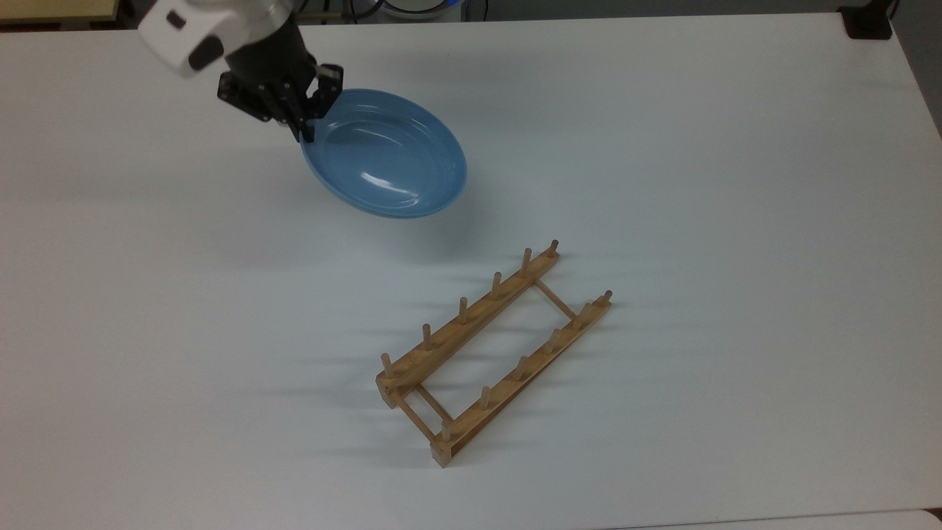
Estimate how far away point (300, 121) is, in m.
0.70
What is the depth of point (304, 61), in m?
0.63
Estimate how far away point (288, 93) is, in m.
0.65
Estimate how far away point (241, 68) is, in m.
0.60
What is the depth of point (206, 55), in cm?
54.1
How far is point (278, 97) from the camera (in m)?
0.67
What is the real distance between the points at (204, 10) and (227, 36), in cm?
2.4
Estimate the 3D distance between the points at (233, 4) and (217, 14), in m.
0.02
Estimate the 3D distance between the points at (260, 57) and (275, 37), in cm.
2.3
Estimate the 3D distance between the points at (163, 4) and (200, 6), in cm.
4.3
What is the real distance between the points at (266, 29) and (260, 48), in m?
0.02
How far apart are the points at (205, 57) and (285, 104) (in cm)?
16.4
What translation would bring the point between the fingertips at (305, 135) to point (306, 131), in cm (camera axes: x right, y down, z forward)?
0.7, 0.0, -2.3
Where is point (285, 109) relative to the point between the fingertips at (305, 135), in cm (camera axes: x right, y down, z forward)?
-1.0, -1.9, -4.3
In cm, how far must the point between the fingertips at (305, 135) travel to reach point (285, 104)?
4.9
